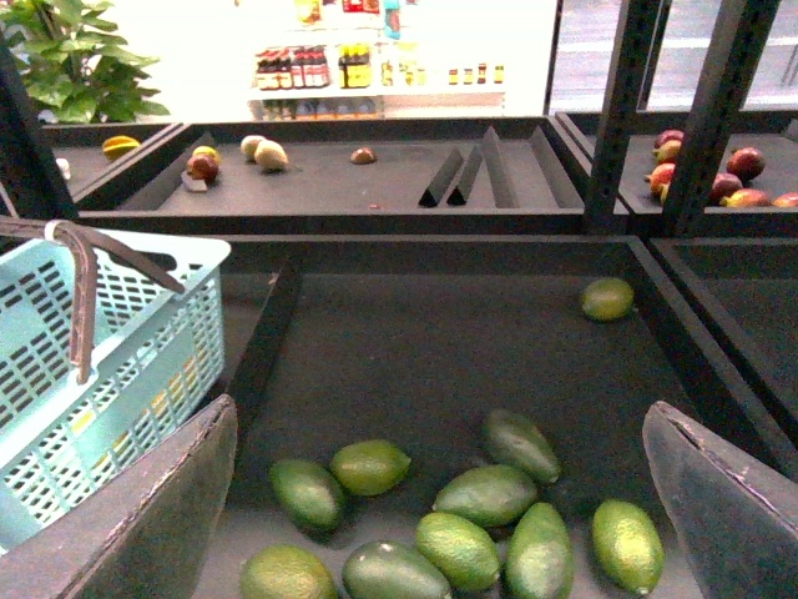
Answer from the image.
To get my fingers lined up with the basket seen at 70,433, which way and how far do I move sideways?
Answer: 28.4 cm left.
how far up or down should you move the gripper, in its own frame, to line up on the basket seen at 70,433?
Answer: 22.9 cm down.
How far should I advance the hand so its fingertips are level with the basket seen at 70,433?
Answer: 22.6 cm.
